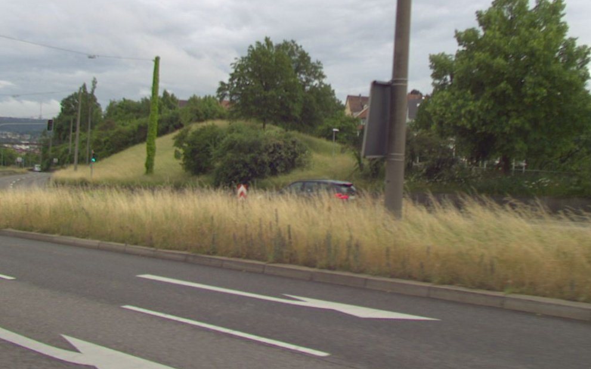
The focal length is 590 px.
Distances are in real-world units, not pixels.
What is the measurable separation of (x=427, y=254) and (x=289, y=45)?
2353 inches

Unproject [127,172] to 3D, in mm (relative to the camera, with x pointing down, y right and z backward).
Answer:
(-1107, -15649, -54825)

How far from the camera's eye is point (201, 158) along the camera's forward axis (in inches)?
1803

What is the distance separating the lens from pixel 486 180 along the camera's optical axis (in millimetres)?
31030

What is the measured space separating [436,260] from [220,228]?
4930 mm

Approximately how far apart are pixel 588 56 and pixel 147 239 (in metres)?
27.3

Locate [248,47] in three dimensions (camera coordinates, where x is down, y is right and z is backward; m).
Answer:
(-14.20, -4.96, -62.73)

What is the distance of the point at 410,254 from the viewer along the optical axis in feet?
30.1

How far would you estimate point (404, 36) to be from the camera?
12.6 metres

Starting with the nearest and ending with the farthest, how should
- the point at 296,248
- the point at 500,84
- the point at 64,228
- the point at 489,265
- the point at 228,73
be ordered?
1. the point at 489,265
2. the point at 296,248
3. the point at 64,228
4. the point at 500,84
5. the point at 228,73

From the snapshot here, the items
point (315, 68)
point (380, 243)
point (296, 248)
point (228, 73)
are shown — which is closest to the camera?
point (380, 243)

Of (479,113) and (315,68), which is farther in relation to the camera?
(315,68)

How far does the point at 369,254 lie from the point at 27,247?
7629mm

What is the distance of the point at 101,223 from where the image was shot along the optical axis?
555 inches

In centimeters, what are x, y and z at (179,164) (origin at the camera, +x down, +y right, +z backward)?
(-176, -1050, -5302)

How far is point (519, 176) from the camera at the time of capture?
30.4 metres

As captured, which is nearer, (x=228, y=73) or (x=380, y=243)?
(x=380, y=243)

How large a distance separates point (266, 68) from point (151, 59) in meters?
14.3

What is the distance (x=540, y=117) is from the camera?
98.3 ft

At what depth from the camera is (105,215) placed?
14.2 meters

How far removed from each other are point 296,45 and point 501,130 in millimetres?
39650

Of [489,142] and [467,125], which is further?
[489,142]

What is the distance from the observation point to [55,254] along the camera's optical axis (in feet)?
38.8
